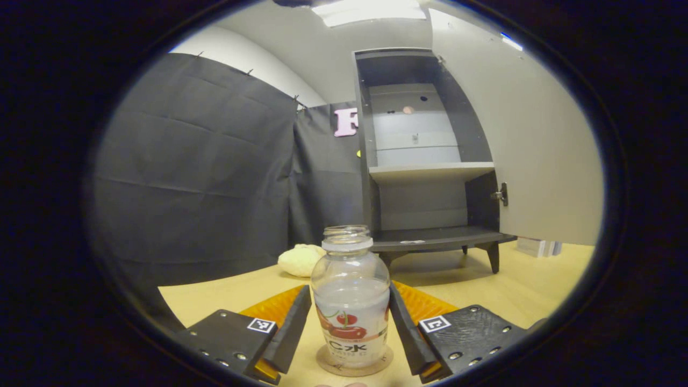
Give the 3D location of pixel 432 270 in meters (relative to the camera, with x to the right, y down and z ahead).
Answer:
(0.301, 0.284, 0.473)

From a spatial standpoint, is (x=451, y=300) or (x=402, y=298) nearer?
(x=402, y=298)

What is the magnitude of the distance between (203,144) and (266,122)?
54.3 centimetres

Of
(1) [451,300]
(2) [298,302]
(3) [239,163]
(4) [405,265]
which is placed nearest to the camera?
(2) [298,302]

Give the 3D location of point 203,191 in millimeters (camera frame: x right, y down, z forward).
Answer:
(-762, -33, 710)

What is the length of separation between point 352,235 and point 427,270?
0.517 m

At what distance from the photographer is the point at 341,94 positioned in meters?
2.536

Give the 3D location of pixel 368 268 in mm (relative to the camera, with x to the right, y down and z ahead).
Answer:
(19, 61, 117)

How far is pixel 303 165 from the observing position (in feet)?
3.827

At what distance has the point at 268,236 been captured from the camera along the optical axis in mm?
978

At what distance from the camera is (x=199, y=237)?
0.650 meters

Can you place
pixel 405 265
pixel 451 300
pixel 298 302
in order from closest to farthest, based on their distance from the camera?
pixel 298 302 < pixel 451 300 < pixel 405 265

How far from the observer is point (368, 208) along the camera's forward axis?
0.409m

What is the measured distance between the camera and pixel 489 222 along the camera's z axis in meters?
0.365

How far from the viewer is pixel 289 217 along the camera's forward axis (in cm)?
113.7

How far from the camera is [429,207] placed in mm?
611

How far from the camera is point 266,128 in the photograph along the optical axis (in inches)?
42.69

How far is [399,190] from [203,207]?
38.73 inches

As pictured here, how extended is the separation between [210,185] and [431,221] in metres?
1.106

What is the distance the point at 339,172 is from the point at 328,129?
1.533 ft

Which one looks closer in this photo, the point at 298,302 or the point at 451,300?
the point at 298,302

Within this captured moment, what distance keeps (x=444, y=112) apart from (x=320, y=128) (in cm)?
95.0

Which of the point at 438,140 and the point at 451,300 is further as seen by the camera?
the point at 438,140
